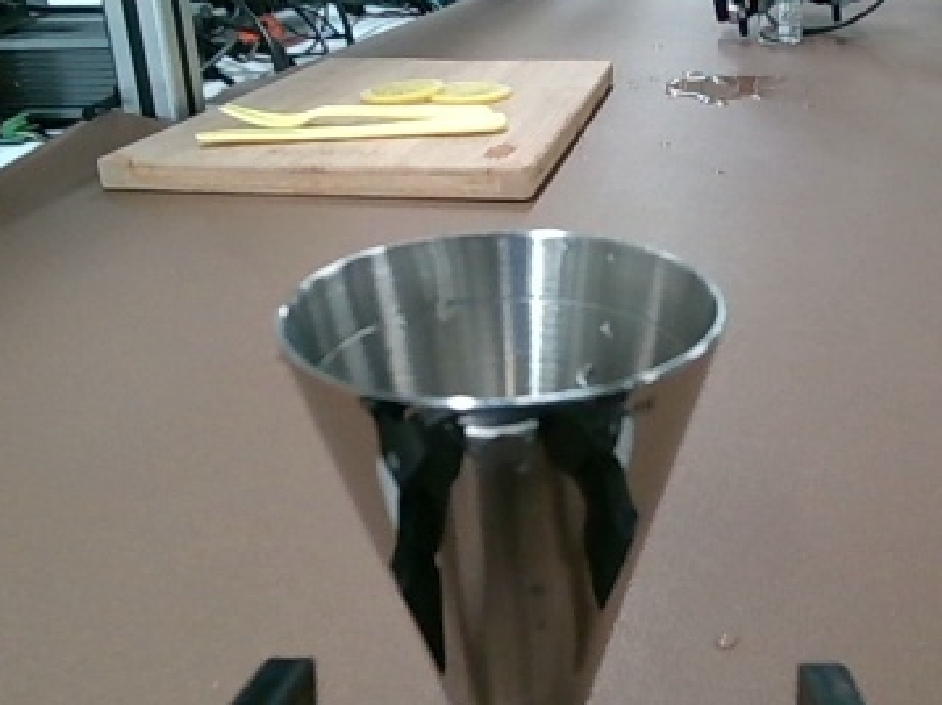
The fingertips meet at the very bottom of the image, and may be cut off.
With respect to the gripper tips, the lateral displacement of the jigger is 0.6 centimetres left.
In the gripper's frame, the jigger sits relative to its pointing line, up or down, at 5.5 centimetres up.
